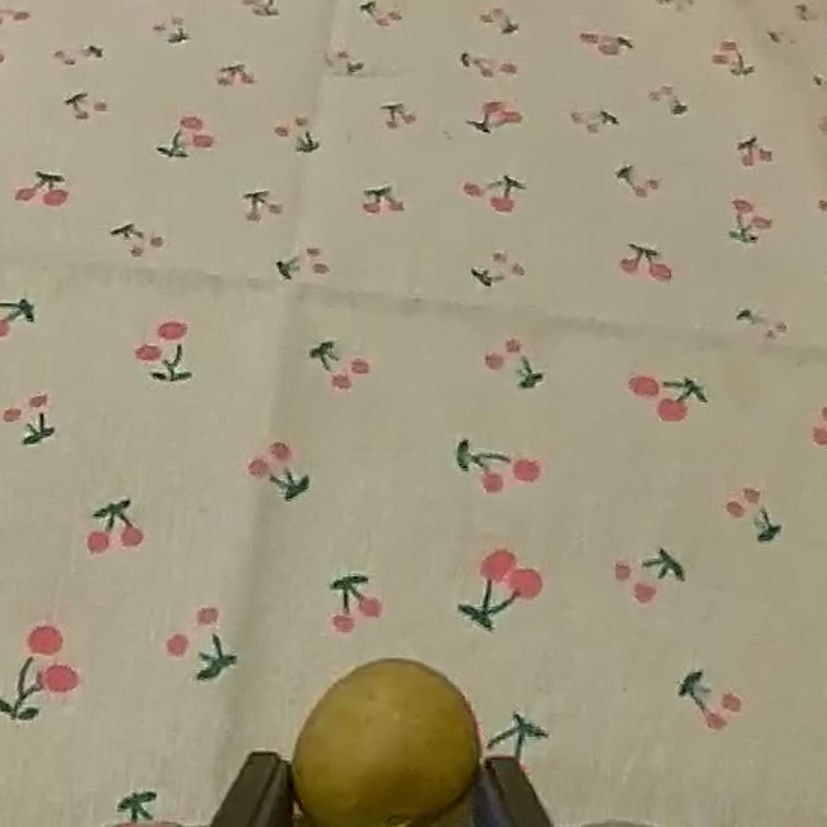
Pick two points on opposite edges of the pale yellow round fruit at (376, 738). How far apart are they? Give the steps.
Physical size ≈ 2.3 cm
Endpoints: (348, 673), (415, 824)
Size in the image = √((415 − 348)² + (824 − 673)²) = 165 px
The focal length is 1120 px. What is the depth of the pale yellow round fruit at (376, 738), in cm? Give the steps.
Depth = focal length × physical size / size in the image = 1120 × 2.3 / 165 = 15.6 cm
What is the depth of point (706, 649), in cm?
20.5
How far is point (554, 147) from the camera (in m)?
0.296
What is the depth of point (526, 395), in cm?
24.0
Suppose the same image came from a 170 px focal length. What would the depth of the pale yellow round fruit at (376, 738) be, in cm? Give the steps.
Depth = focal length × physical size / size in the image = 170 × 2.3 / 165 = 2.4 cm
